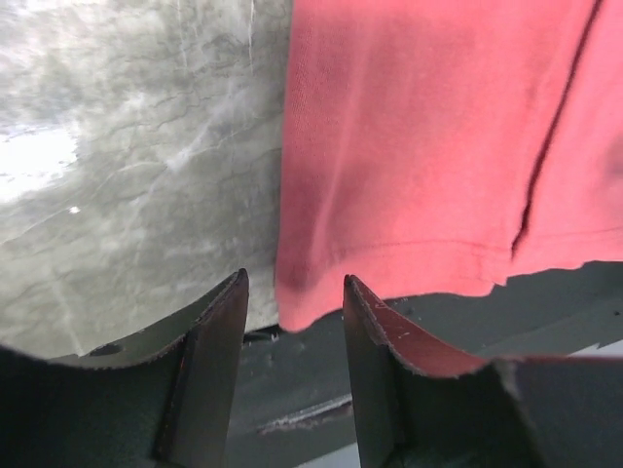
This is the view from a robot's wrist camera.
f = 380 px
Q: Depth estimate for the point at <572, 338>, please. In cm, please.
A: 31.2 centimeters
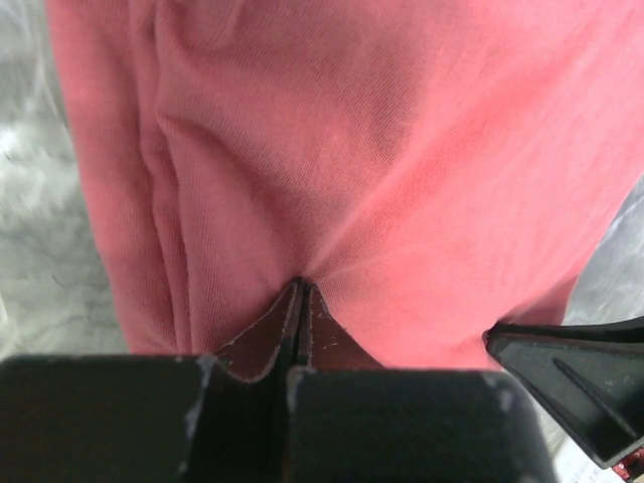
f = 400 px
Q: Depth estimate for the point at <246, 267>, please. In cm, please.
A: 12.6 centimeters
